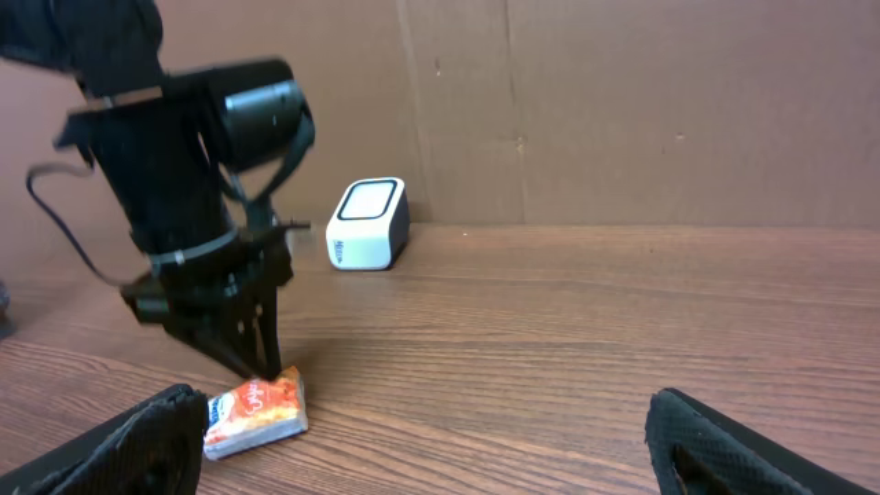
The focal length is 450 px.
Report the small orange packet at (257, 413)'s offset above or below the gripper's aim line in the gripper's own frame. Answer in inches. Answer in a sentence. In the end effector's frame, the vertical correction needed to align with the small orange packet at (257, 413) is 7.2 in down.
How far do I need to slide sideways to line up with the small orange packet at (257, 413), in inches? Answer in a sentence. The TCP must translate sideways to align with the small orange packet at (257, 413), by 5.3 in left.
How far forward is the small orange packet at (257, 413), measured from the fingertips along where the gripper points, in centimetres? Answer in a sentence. In the gripper's forward direction, the gap from the tips to the small orange packet at (257, 413) measures 17.9 cm.
